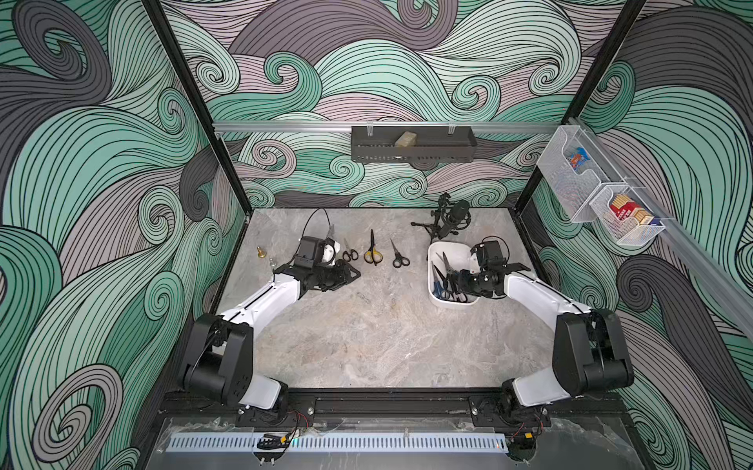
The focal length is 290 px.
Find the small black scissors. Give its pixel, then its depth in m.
(348, 254), 1.087 m
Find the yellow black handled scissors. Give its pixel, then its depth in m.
(372, 254), 1.070 m
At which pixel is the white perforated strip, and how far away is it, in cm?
(404, 441), 71.1 cm
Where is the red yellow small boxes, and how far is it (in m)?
(624, 206), 0.675 m
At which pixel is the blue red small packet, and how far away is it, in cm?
(576, 159), 85.9 cm
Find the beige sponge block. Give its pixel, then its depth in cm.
(407, 139), 93.6 cm
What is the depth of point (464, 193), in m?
1.231
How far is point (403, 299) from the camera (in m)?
0.969
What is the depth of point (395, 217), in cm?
121.5
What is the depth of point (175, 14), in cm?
74.1
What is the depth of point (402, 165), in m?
1.143
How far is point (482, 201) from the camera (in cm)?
126.2
